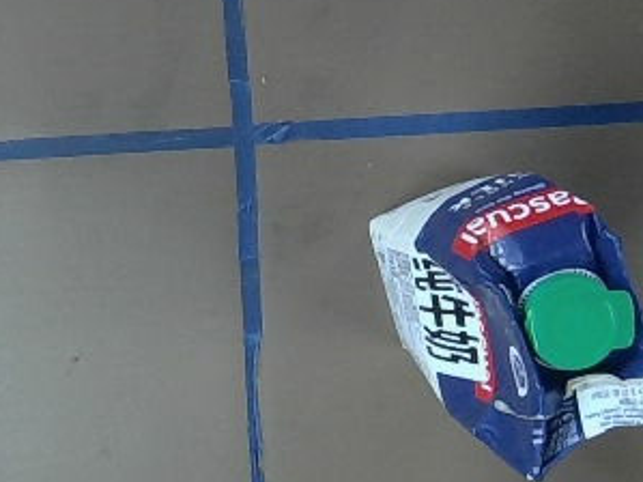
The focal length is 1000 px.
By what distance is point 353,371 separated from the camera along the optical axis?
20.53 inches

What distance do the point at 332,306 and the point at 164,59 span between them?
149 mm

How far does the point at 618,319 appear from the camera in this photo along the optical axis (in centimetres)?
32.7

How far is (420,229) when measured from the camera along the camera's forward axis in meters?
0.41

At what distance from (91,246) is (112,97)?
75 mm

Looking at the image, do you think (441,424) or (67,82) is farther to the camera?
(441,424)

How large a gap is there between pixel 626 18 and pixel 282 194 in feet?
0.62

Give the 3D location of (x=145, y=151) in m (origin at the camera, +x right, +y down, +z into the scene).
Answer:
(-0.088, -0.044, 0.497)

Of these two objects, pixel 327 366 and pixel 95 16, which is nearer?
pixel 95 16

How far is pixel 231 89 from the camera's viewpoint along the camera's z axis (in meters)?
0.50

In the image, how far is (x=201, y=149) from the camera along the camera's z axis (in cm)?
49.9

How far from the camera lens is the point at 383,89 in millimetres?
502

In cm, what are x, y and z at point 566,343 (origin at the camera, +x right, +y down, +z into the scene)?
(7.9, 3.3, 32.8)

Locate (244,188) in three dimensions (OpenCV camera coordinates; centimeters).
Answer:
(-3.9, -2.6, 50.4)

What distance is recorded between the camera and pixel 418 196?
51.1cm

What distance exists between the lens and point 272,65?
1.627 feet

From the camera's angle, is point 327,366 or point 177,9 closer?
point 177,9

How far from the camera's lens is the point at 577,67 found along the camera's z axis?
507mm

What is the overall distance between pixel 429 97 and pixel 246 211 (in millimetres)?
107

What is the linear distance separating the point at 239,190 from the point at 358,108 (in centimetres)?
7.1

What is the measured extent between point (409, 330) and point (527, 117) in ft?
0.43
